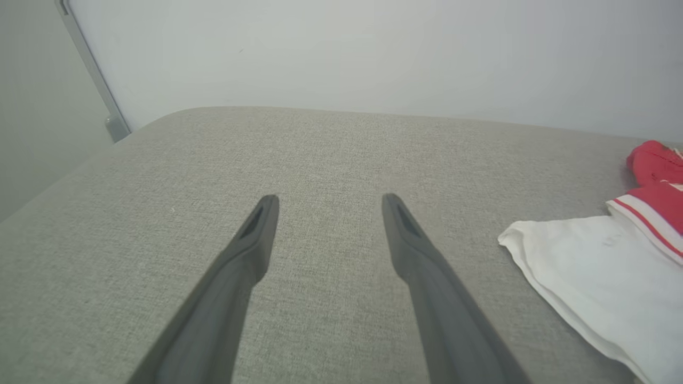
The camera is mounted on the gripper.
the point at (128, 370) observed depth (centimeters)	13.4
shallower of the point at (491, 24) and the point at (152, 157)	point at (152, 157)
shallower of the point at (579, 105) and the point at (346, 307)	point at (346, 307)
